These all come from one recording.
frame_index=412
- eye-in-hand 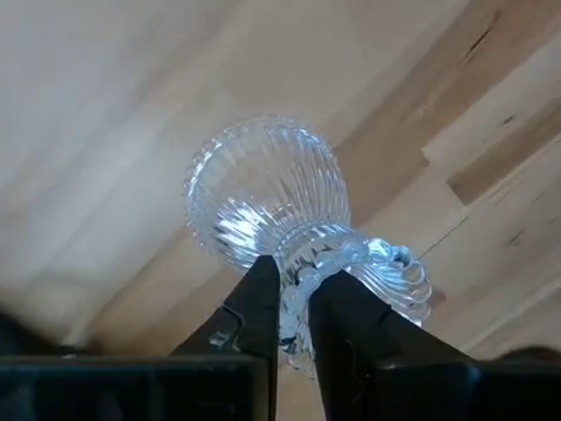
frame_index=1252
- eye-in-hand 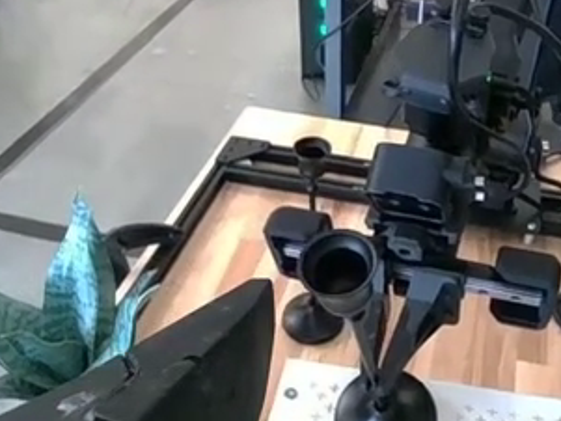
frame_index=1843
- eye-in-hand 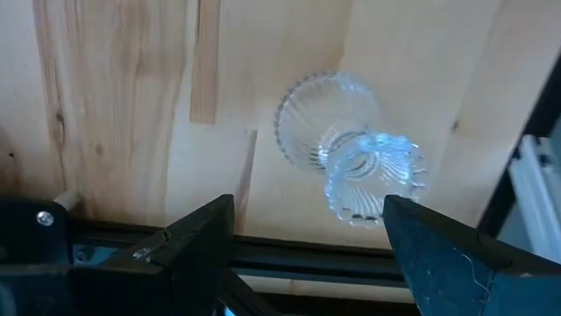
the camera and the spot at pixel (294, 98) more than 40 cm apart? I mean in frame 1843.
No

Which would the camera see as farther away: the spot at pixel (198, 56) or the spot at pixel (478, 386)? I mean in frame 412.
spot at pixel (198, 56)

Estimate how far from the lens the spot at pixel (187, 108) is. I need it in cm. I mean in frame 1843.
18.3

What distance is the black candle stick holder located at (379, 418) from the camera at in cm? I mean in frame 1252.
38.8

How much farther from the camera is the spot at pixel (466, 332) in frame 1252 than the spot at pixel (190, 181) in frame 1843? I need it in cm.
44.0

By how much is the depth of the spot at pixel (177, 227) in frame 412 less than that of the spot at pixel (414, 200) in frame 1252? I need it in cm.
13.0

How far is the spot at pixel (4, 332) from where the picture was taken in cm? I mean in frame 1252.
46.8

